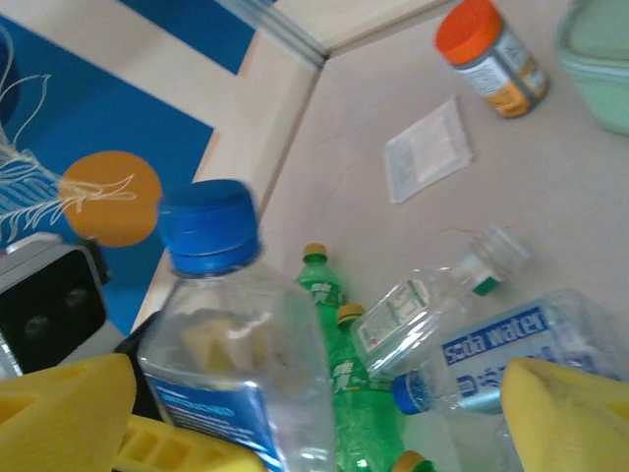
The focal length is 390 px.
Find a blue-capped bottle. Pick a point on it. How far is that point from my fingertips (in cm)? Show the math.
Where the fingertips would meet: at (318, 374), depth ≈ 9.4 cm
Blue-capped bottle: at (232, 353), depth ≈ 11.4 cm
Forward = object depth - fingertip depth = 11.4 - 9.4 = 2.0 cm
Right of the fingertips ≈ -2.5 cm
Down from the fingertips ≈ 0.1 cm
Distance = sqrt(forward^2 + right^2 + down^2) = sqrt(2.0^2 + (-2.5)^2 + 0.1^2) = 3.2 cm
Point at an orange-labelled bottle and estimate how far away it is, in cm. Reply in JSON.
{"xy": [477, 41], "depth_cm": 30.3}
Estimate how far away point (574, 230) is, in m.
0.294
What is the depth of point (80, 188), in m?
0.610
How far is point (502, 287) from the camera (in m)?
0.322
